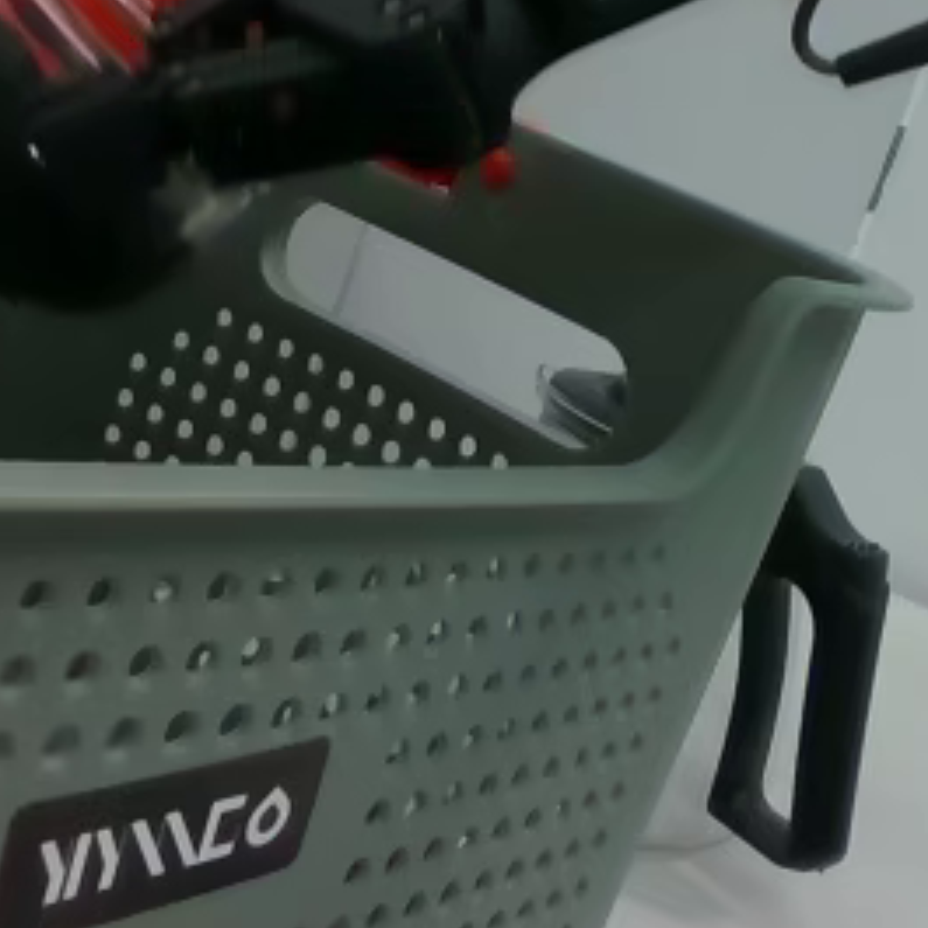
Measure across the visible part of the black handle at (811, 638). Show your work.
Real span ~ 10.0 cm
Endpoints: (772, 859), (836, 500)
Span in the image = sqrt((836 - 772)**2 + (859 - 500)**2) = 365 px
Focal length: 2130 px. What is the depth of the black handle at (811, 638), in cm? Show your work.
Distance = focal length * real span / span in the image = 2130 * 10.0 / 365 = 58.4 cm
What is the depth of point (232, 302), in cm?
52.9
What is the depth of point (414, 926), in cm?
35.7
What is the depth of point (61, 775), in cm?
27.2
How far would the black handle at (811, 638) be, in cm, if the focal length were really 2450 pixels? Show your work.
Distance = focal length * real span / span in the image = 2450 * 10.0 / 365 = 67.1 cm
